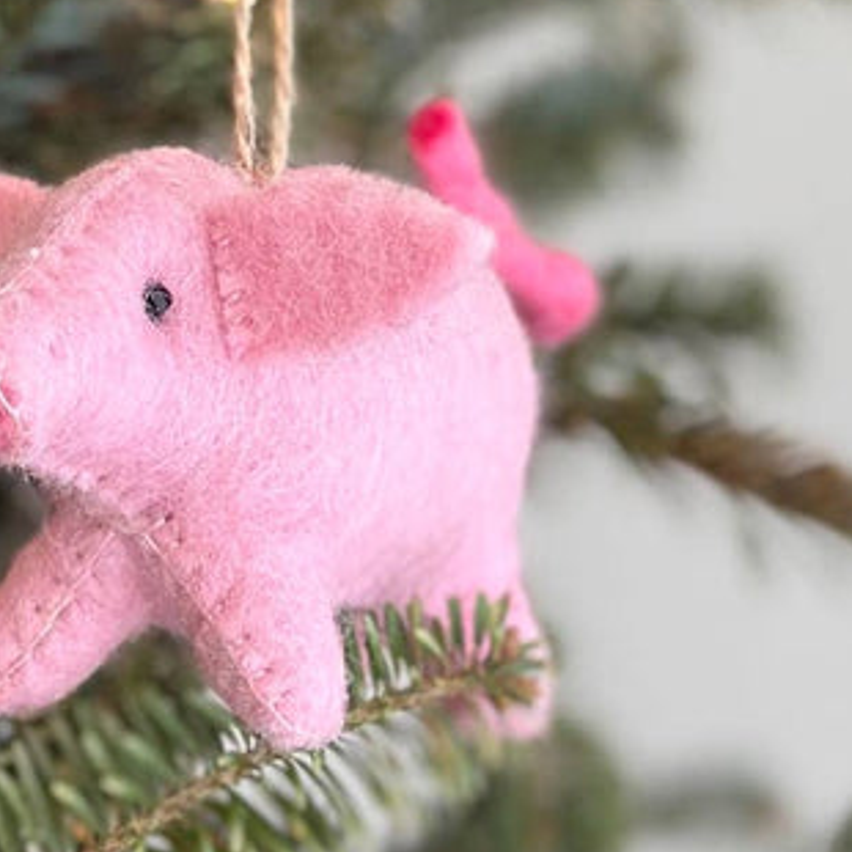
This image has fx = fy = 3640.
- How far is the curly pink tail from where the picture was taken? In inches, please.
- 20.4 inches
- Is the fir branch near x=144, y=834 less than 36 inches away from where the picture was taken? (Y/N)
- Y
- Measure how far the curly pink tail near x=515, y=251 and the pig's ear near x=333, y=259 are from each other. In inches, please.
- 2.7 inches
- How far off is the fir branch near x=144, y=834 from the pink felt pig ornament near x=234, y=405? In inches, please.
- 2.1 inches
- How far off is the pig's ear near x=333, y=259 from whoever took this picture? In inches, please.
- 17.8 inches
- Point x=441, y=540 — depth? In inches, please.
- 19.0 inches
